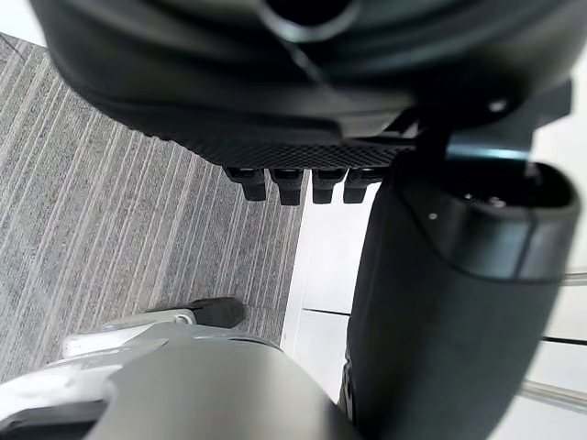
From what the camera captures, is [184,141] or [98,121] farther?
[98,121]

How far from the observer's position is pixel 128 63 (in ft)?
0.147

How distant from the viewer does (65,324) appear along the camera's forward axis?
19.92 inches

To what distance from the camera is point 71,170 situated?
54.7cm

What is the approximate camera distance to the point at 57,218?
20.72 inches

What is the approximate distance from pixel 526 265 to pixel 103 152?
2.376 ft

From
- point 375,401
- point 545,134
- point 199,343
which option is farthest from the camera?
point 545,134

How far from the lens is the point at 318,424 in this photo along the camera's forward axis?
6.8 cm

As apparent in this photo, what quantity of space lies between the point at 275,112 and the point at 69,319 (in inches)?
25.89

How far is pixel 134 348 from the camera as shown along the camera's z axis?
147 mm

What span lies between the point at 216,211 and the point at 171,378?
1.911 feet

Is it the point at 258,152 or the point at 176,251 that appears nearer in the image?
the point at 258,152

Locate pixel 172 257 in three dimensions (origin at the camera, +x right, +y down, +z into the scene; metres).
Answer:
(-0.287, 0.049, 0.590)

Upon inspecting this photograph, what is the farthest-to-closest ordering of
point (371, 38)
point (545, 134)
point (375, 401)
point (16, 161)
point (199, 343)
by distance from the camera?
point (16, 161) > point (545, 134) > point (199, 343) > point (375, 401) > point (371, 38)

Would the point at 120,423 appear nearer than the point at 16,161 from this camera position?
Yes

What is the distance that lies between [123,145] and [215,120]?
26.60 inches

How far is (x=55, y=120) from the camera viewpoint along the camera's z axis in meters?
0.550

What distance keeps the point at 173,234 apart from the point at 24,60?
18.22 inches

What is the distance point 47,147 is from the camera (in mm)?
538

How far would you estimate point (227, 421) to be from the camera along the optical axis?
0.071 m

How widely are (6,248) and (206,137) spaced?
679mm

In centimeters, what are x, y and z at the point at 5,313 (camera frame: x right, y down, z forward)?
(-53.8, 14.3, 47.9)

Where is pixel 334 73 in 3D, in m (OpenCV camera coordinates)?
(0.005, -0.027, 0.046)
